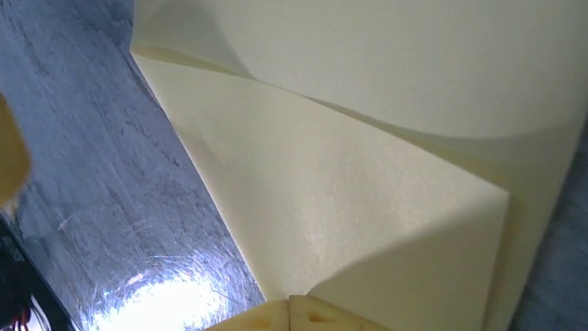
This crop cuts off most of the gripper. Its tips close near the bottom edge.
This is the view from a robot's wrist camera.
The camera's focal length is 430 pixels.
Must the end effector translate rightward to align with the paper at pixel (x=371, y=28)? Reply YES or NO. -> YES.
